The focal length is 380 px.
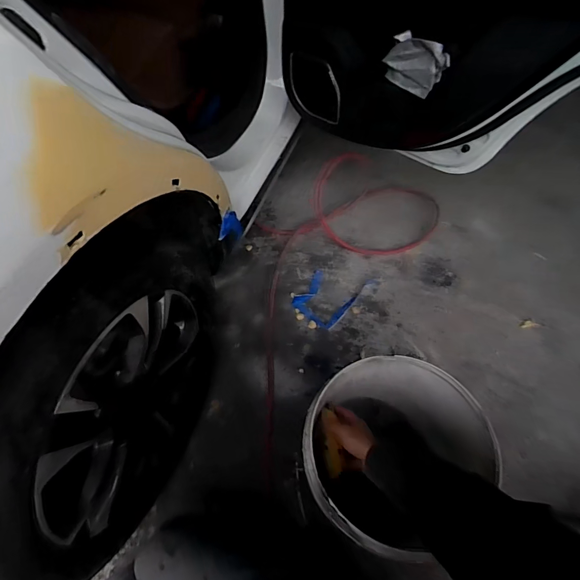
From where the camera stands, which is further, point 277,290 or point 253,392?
point 277,290

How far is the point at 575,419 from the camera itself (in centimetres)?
90.9

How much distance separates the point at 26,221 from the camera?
1.033 ft

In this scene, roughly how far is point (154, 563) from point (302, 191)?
107.6cm

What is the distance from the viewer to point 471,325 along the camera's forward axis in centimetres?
111.3

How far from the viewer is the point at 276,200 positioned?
1.392 meters

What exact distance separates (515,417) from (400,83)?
0.825 meters

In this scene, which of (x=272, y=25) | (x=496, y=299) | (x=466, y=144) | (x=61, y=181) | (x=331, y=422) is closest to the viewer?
(x=61, y=181)

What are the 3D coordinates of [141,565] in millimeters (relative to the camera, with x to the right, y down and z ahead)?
(-238, 442, 610)

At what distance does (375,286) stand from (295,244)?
31.3 cm

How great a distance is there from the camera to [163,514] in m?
0.821

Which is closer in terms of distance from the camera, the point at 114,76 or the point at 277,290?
the point at 114,76

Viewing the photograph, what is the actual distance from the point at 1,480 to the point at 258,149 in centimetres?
90.3

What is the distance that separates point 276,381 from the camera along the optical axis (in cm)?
101.7

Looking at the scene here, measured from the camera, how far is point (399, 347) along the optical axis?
42.03 inches

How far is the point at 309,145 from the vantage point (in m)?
1.328

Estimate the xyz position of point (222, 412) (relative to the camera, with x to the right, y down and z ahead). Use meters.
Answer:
(-0.173, 0.314, 0.973)

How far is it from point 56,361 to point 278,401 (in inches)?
25.10

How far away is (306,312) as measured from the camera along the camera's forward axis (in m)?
1.136

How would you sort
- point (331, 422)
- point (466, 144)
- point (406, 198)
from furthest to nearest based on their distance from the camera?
point (406, 198), point (466, 144), point (331, 422)

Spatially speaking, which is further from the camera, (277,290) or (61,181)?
(277,290)

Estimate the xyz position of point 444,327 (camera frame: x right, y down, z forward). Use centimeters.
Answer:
(48.4, 11.7, 119.1)

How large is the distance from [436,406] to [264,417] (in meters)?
0.429
